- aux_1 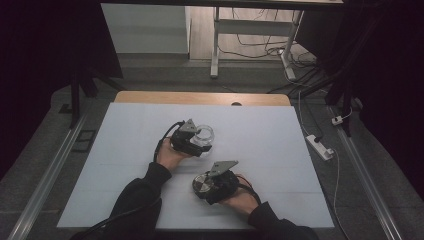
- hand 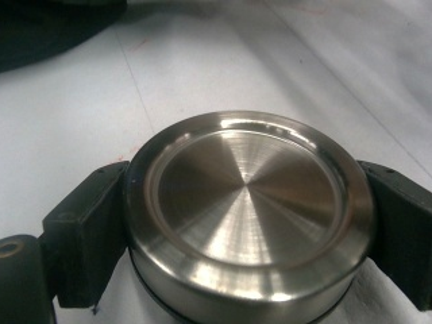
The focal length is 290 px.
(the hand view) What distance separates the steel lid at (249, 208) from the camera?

7.4 cm.

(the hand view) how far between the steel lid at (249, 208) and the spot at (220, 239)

1.1 cm.

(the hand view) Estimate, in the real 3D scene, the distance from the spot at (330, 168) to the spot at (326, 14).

12.9 cm.

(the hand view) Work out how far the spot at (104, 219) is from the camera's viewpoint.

7.0 cm.

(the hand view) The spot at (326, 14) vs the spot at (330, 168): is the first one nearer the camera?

No.

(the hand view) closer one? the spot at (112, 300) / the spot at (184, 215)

The spot at (184, 215).

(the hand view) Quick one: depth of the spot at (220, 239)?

6.9 cm.

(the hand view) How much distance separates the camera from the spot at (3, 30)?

16.5 cm.

